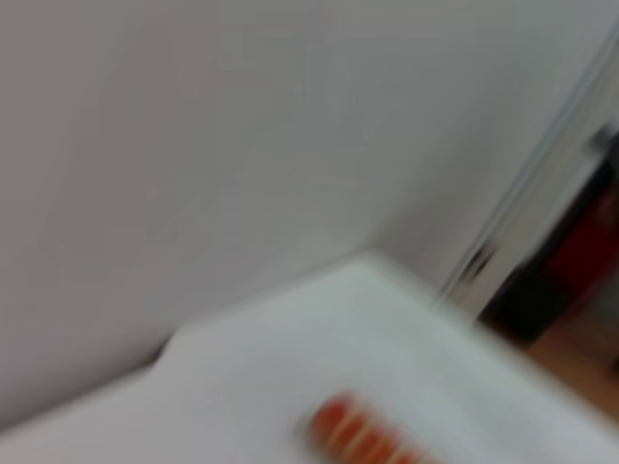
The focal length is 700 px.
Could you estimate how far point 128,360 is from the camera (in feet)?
1.874

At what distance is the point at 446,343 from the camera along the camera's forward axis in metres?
0.862

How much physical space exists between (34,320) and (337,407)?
0.270 metres

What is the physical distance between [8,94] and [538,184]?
3.995ft

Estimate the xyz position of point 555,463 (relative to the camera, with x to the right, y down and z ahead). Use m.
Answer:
(0.252, 0.239, 0.739)

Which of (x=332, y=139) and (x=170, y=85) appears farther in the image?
(x=332, y=139)

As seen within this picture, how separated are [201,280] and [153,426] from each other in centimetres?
12.4

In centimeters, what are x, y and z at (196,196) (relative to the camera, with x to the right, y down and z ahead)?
(-8.2, -2.6, 50.4)

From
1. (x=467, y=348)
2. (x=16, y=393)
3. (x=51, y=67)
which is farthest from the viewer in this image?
(x=467, y=348)

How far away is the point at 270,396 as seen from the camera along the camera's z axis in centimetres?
62.4

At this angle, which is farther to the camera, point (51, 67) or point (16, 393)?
point (16, 393)

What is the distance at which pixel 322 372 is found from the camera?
691mm

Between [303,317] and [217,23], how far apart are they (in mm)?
411

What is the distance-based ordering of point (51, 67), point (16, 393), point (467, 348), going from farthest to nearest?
point (467, 348), point (16, 393), point (51, 67)

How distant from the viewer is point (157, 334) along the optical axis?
58.2 centimetres

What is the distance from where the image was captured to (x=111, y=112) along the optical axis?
387mm

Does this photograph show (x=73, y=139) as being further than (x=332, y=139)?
No

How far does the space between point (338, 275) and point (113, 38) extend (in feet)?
1.862

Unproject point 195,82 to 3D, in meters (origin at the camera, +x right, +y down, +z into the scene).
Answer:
(-0.071, -0.093, 0.436)

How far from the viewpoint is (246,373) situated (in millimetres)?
638

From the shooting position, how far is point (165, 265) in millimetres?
527

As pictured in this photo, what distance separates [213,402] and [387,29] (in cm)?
34.2

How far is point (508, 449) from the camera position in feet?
2.369
